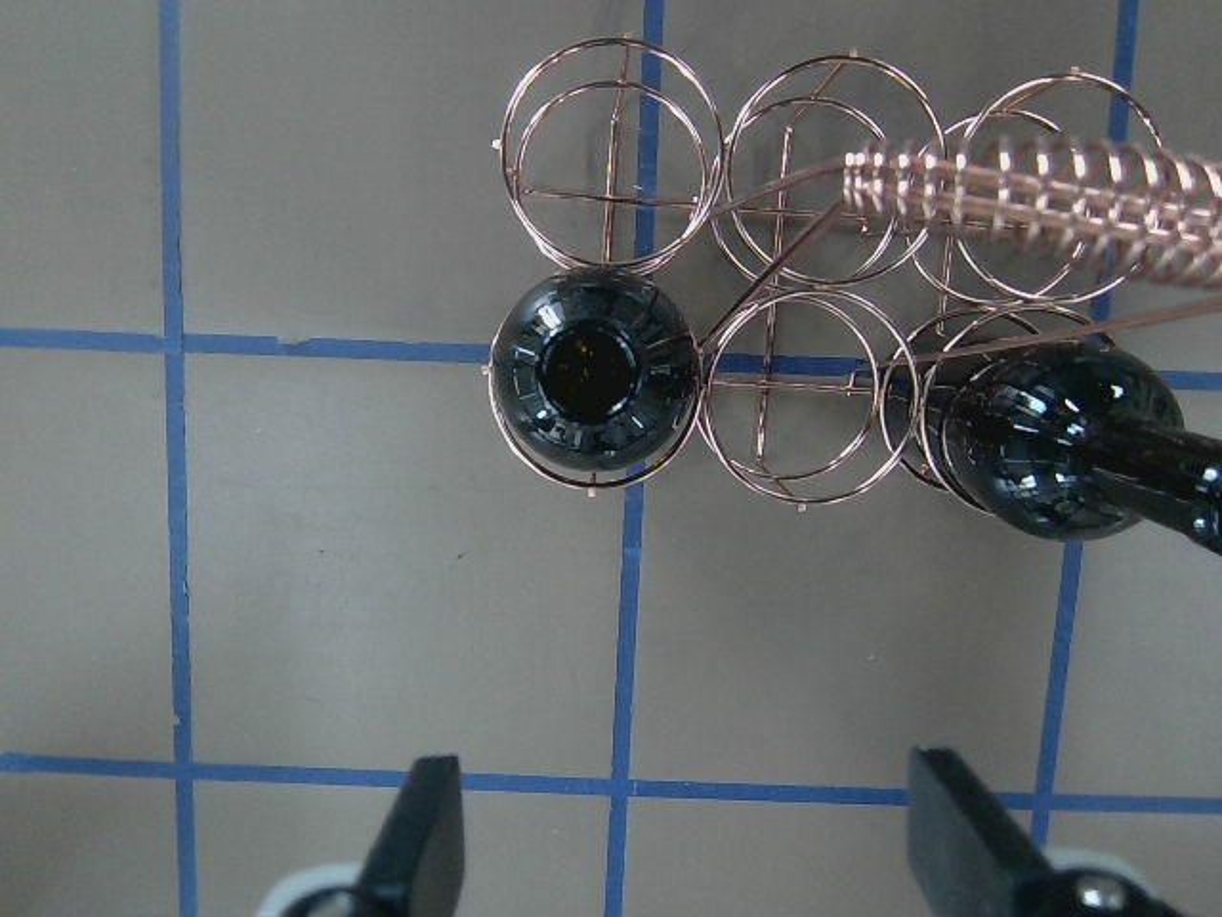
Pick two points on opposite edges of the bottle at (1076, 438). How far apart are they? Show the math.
True span ≈ 7.1 cm
Edges: (1068, 540), (1085, 340)
Span in pixels = √((1085 − 1068)² + (540 − 340)²) = 201 px
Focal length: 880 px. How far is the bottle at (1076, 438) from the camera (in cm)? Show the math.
Distance = focal length × true span ÷ span in pixels = 880 × 7.1 ÷ 201 = 31.1 cm
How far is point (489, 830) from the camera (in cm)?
49.9
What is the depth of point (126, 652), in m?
0.485
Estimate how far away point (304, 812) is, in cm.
49.8
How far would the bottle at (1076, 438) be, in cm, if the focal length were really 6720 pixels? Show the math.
Distance = focal length × true span ÷ span in pixels = 6720 × 7.1 ÷ 201 = 237.4 cm
